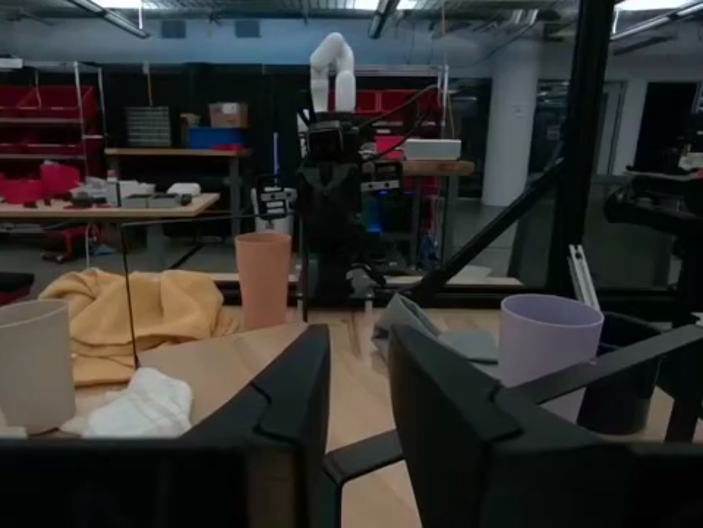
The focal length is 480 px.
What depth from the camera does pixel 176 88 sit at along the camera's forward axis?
4.789 m

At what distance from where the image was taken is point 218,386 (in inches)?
16.88

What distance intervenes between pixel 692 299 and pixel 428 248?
2.944m

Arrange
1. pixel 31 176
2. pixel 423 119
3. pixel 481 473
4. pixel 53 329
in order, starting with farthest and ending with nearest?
pixel 31 176 > pixel 423 119 > pixel 53 329 > pixel 481 473

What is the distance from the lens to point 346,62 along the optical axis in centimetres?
242.4

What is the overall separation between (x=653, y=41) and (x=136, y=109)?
5578 millimetres

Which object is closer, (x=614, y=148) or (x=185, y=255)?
(x=185, y=255)

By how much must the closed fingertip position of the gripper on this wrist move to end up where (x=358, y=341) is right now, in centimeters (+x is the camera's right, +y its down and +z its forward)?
(0.4, 8.3, 52.7)

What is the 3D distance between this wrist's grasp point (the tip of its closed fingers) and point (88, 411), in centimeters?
45.1

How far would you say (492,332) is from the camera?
692 millimetres

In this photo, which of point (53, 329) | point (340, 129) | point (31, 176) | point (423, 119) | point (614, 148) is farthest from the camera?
point (614, 148)

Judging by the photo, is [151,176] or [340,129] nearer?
[340,129]

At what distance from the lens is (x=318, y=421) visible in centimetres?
7.9

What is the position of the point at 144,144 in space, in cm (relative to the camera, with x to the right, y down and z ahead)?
(-206.4, -118.8, 460.0)

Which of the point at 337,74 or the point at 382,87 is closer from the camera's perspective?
the point at 337,74

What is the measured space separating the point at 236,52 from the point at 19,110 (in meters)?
2.276

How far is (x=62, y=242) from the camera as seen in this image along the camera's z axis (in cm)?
427.6

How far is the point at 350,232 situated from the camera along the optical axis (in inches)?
29.06

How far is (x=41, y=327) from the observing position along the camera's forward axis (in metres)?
0.396

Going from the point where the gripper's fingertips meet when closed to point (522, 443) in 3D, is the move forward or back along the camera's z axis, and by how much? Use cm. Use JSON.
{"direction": "back", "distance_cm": 5.2}

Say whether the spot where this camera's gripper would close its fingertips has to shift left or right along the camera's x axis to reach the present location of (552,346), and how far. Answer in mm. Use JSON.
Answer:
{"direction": "right", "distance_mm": 154}

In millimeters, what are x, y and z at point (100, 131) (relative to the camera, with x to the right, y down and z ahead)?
(-2546, -1344, 4650)

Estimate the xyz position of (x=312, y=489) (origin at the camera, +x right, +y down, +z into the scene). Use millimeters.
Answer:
(-6, 35, 74)

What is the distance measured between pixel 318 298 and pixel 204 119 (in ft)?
14.939

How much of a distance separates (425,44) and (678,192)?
530.9 cm

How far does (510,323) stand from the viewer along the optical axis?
0.404m

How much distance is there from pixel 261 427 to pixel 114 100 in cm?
549.1
